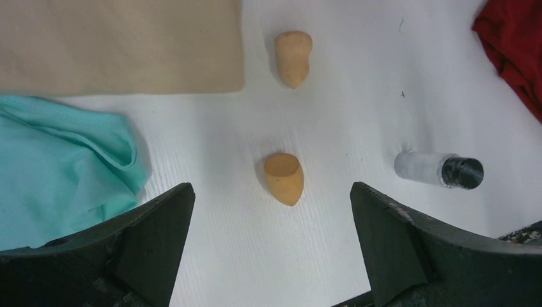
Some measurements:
closer: the bottle at 438,169 or the point at 475,244: The point at 475,244.
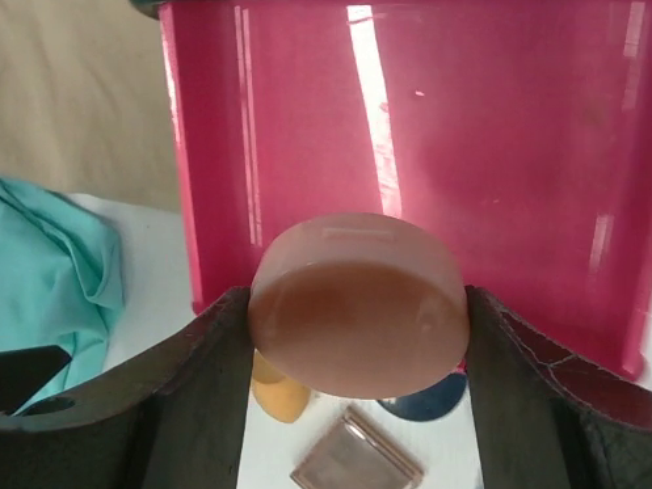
closer: the point at 323,66 or the pink round puff at 358,302: The pink round puff at 358,302.
